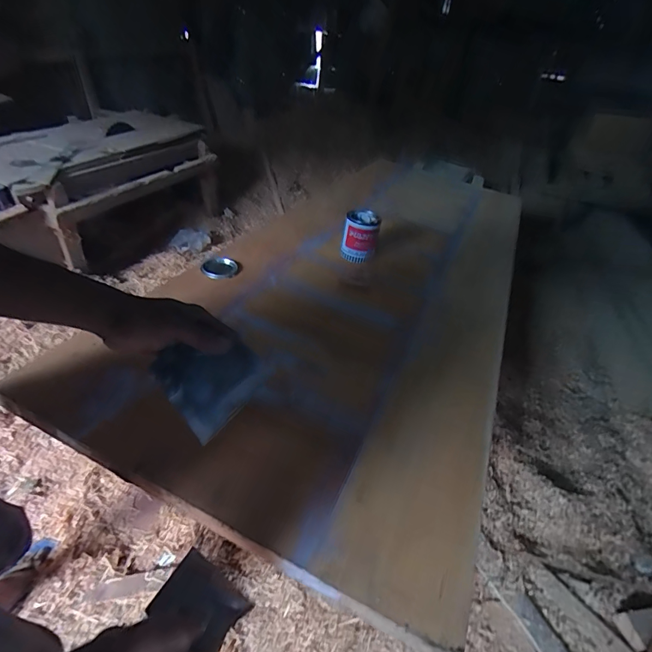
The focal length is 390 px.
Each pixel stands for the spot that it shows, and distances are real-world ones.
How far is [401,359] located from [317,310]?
9.85 inches

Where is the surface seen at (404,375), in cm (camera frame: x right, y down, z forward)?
(17.3, 10.7, 85.6)

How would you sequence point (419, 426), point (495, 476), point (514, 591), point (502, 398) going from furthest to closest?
point (502, 398) → point (495, 476) → point (514, 591) → point (419, 426)

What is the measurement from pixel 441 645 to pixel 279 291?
81.7cm

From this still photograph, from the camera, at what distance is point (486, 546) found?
1.04 meters

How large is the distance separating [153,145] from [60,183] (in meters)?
0.78

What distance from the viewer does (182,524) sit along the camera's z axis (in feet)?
3.79

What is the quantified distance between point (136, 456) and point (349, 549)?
340mm

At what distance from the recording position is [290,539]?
51.9 centimetres

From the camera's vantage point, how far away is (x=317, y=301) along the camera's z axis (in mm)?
1037

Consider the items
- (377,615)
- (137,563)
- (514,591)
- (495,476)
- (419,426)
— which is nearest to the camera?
(377,615)

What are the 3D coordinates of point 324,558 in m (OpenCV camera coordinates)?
(-0.002, 0.299, 0.506)

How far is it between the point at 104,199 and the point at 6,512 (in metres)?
1.79

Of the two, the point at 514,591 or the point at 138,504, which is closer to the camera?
the point at 514,591

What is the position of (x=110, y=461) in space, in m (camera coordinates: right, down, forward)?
(-0.327, 0.206, 0.600)

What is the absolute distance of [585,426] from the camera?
4.890 ft

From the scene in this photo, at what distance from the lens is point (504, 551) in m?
1.05

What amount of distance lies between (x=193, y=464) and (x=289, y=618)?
688 mm

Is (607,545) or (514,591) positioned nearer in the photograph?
(514,591)

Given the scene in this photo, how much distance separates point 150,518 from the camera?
3.897 ft

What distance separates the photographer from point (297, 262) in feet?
3.93

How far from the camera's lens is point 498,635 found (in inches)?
36.61

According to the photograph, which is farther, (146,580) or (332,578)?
(146,580)
